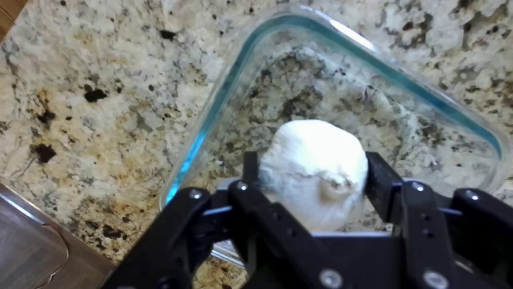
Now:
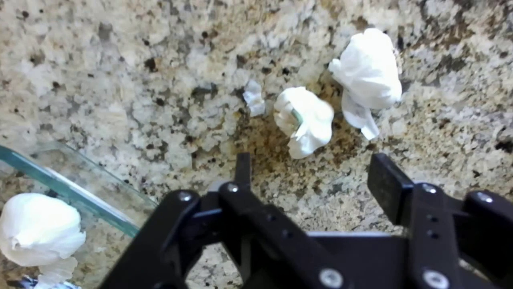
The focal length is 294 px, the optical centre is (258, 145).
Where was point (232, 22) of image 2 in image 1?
out of view
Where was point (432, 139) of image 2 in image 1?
out of view
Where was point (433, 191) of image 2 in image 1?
on the gripper
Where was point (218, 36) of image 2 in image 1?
out of view
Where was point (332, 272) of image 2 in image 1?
on the gripper
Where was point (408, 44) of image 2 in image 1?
out of view
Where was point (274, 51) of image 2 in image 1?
out of view
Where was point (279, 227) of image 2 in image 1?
on the gripper
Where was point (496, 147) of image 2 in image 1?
out of view
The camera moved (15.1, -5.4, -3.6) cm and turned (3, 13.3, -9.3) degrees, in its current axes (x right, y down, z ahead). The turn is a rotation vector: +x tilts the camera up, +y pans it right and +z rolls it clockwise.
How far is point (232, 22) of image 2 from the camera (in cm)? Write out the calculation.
In image 1: out of view, so can't triangulate
Depth ≈ 21.1 cm
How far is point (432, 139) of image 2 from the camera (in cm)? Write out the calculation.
In image 1: out of view, so can't triangulate
Depth ≈ 26.2 cm
